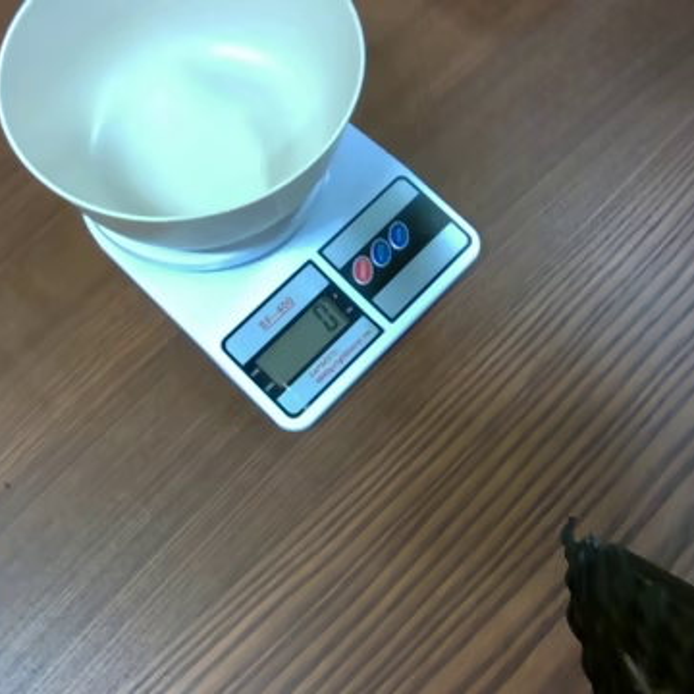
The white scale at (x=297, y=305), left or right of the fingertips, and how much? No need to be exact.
Right 3 mm.
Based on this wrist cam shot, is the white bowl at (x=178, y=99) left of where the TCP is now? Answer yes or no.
Yes.
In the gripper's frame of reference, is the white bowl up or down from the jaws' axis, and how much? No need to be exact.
Up 44 mm.
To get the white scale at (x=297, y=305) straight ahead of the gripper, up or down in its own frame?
Down.
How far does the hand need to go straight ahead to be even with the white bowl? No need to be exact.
298 mm.
